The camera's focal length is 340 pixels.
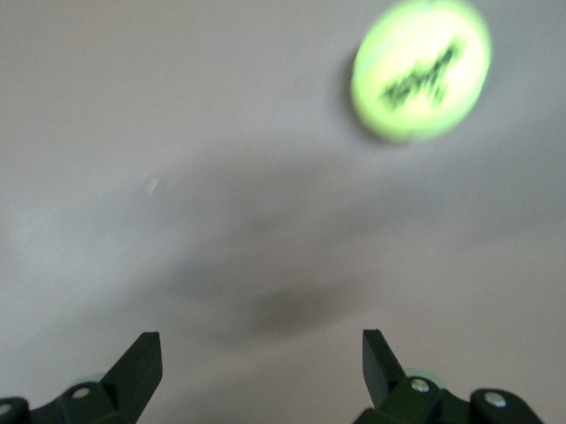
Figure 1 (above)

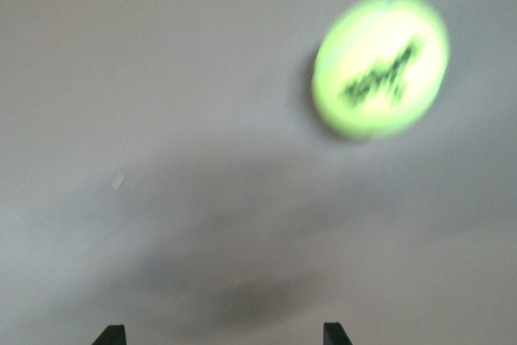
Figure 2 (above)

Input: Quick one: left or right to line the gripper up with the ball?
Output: Right
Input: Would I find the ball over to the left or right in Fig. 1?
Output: Right
